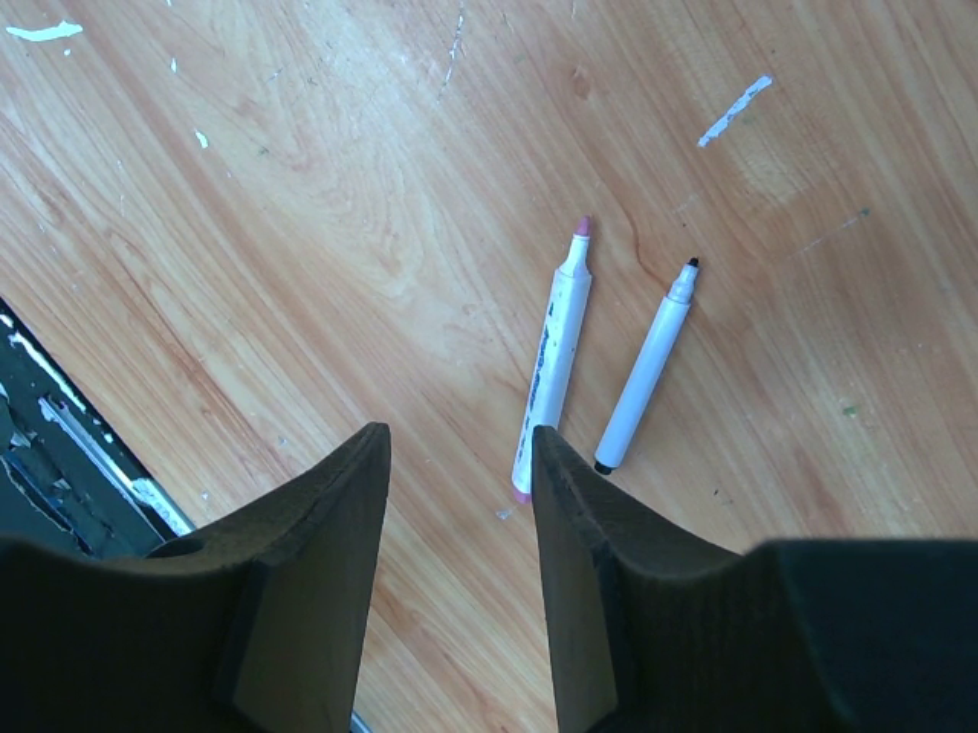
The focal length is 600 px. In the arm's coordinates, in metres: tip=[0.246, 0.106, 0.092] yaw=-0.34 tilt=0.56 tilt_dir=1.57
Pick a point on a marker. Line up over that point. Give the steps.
Marker: at (674, 309)
Going straight down, the gripper lands at: (512, 344)
Error right in the picture ≈ 0.057 m
Error up in the picture ≈ 0.020 m
Picture right, in the arm's axes = (cos(yaw), sin(yaw)) = (cos(-0.34), sin(-0.34)) = (0.943, -0.333)
Picture up, in the arm's axes = (-sin(yaw), cos(yaw)) = (0.333, 0.943)
Move = error right × picture right + error up × picture up = 0.057 × (0.943, -0.333) + 0.020 × (0.333, 0.943) = (0.060, 0.000) m
Target = tip + move = (0.246, 0.106) + (0.060, 0.000) = (0.306, 0.106) m
Length of the move = √(0.060² + 0.000²) = 0.060 m
Lined up already (within 0.02 m)? 0.060 ≥ 0.02, so no
